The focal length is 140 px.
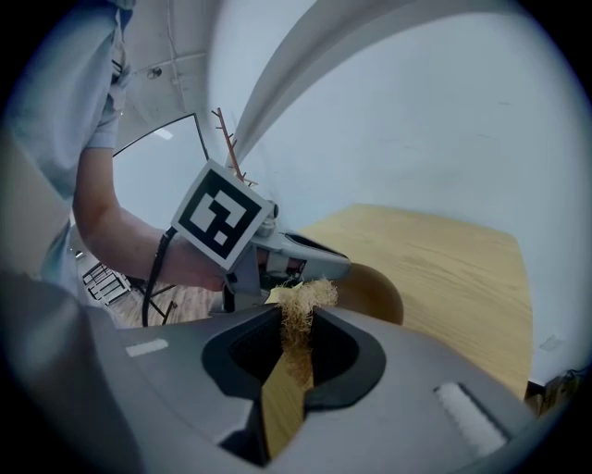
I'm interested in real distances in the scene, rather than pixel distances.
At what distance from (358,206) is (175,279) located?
59.2 centimetres

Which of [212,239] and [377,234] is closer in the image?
[212,239]

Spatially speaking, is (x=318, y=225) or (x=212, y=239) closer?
(x=212, y=239)

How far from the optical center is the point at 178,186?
1716 mm

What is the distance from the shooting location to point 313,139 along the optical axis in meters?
0.601

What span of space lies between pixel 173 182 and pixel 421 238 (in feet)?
8.994

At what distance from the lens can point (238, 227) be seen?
0.317 ft

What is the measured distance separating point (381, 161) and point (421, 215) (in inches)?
8.78

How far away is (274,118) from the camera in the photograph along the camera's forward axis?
74.1 cm

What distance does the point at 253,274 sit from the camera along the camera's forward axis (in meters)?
0.110

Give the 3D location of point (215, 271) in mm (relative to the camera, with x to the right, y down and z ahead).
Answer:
(-85, 38, 129)

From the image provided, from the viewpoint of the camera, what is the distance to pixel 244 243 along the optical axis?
0.326ft

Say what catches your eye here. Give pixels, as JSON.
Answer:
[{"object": "scrubber", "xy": [298, 305]}]

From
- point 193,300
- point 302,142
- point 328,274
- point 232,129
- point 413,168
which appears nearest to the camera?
point 328,274

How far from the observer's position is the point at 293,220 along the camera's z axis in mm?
1200

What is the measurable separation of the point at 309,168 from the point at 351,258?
616mm

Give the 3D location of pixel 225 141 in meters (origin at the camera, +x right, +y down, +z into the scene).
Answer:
(-0.930, -1.204, 1.467)

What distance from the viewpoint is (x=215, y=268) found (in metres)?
0.128
